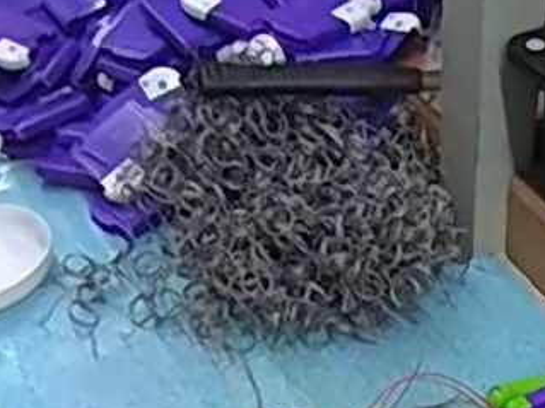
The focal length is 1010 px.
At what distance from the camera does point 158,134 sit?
63.8 centimetres

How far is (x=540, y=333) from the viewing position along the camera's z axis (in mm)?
559

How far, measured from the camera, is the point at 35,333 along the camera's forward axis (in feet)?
1.979

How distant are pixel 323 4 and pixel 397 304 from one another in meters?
0.247

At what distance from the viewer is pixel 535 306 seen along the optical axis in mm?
583

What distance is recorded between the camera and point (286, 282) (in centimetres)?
55.9

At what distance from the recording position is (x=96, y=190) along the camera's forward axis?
0.704m

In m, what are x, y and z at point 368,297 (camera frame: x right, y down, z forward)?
(0.053, 0.052, 0.560)

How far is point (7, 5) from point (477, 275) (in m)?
0.468

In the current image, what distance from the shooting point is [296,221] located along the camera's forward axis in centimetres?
56.4

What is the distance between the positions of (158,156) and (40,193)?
130 mm

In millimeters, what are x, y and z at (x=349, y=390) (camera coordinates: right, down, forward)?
(42, 102, 547)

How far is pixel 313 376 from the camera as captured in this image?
1.831 feet

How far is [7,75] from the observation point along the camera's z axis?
799mm

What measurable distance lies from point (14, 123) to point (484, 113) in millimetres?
357

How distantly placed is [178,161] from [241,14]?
0.149 meters

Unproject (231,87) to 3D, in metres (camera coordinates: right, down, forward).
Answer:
(-0.022, -0.066, 0.596)
